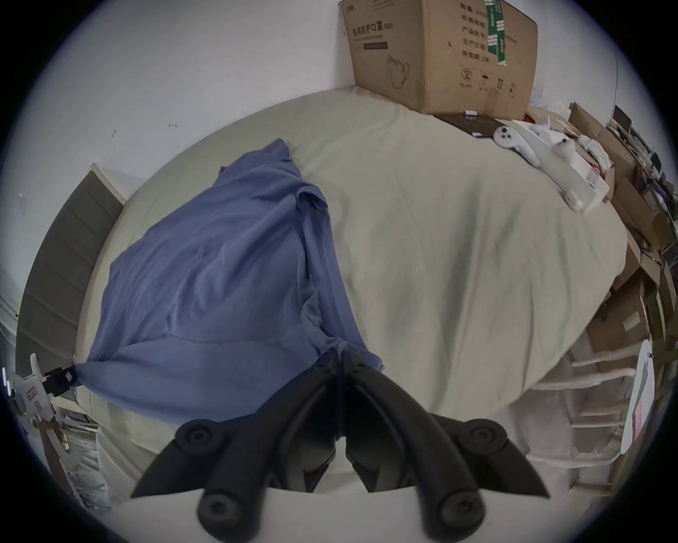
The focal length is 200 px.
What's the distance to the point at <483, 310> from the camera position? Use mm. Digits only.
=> 165
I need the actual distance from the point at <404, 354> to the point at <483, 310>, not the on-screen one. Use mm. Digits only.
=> 93
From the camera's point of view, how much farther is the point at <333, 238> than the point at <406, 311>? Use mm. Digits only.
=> 56
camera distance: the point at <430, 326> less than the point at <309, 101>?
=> Yes.
